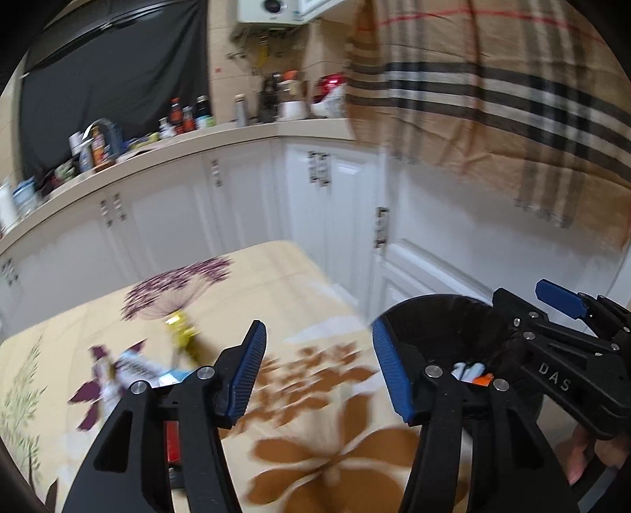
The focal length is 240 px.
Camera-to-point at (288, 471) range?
I'd say 0.115 m.
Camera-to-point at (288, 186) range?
I'd say 1.075 m.
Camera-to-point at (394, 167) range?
I'd say 0.524 m.
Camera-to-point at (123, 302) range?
I'd say 0.256 m.
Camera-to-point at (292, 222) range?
I'd say 1.180 m.
